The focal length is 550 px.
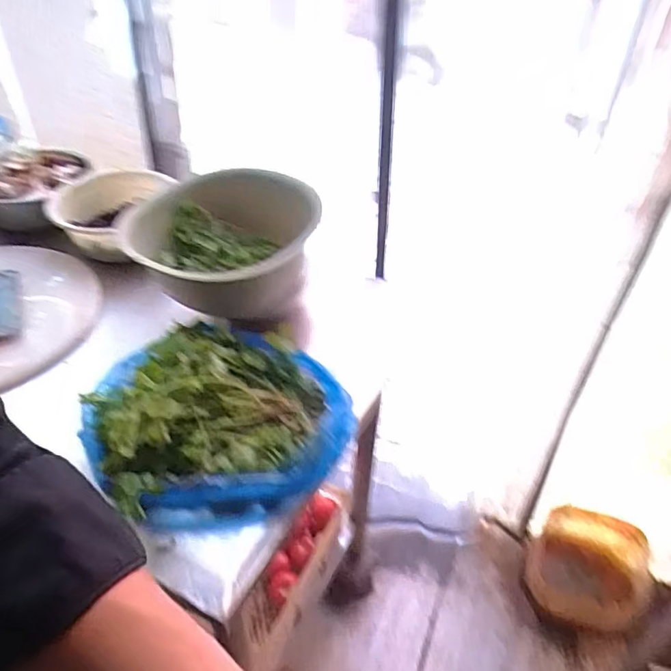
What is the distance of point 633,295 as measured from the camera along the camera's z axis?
3.524 feet

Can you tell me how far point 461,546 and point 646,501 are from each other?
1.591 feet

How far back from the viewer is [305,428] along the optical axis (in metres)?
0.643

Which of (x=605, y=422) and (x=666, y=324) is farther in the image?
(x=605, y=422)

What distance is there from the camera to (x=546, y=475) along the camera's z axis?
142.4cm

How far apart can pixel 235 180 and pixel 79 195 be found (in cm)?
42.4

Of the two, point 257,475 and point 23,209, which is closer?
point 257,475

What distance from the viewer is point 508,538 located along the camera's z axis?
5.033ft

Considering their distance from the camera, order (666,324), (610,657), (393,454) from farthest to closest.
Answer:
(393,454) > (610,657) > (666,324)

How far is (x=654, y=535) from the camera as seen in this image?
138.1 centimetres

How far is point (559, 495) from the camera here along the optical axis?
1.441 m

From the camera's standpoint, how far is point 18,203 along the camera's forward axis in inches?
37.31

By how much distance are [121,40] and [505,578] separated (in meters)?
1.565

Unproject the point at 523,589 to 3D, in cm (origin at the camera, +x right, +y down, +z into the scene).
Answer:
(50.0, 67.6, 145.8)

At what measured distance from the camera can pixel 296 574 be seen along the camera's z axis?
1093 millimetres

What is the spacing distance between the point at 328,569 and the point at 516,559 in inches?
24.44

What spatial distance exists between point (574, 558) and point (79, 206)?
1497mm

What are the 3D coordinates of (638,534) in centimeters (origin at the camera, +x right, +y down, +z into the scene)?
(77.8, 51.1, 140.5)

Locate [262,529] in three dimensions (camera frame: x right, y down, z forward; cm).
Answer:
(-7.9, 21.1, 59.3)

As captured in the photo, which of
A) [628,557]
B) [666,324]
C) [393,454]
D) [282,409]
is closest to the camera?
[282,409]

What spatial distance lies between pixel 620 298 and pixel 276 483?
33.35 inches

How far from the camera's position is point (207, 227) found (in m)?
0.818

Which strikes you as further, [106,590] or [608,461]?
[608,461]
